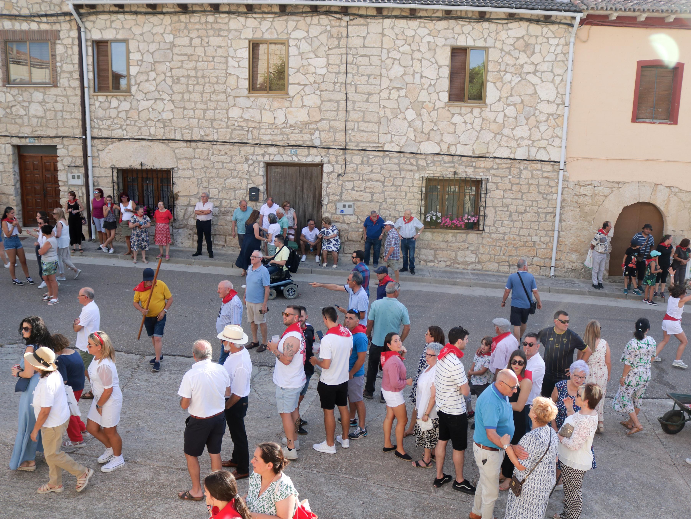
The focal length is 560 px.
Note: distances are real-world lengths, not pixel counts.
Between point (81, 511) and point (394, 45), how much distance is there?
12.6 metres

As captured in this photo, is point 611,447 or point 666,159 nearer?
point 611,447

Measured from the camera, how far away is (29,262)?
13666 mm

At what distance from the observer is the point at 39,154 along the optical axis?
52.1 feet

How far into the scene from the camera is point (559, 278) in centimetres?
1481

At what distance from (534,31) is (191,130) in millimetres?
9255

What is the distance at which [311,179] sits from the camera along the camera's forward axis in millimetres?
15219

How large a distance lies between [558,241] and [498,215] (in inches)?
68.8

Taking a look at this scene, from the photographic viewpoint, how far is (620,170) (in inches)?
563

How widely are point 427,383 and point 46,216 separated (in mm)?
9870

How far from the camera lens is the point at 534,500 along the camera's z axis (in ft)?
15.0

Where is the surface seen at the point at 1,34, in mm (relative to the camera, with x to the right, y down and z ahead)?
(-9346, -6097, 15335)

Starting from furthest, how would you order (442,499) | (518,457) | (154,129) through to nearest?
(154,129), (442,499), (518,457)

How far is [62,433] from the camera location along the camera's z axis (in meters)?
5.24

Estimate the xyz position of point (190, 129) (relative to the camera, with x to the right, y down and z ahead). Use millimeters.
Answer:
(-4149, -3494, 15037)

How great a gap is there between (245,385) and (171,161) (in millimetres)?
11120

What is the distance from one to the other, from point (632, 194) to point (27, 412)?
14.2 metres

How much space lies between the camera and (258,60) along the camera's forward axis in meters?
14.7

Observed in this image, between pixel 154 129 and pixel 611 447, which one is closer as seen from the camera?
pixel 611 447

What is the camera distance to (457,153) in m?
14.6

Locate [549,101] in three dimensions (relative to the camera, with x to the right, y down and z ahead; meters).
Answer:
(5.25, -4.06, 14.23)

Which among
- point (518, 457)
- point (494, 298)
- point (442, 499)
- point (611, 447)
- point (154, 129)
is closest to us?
point (518, 457)

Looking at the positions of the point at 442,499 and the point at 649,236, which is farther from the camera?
the point at 649,236
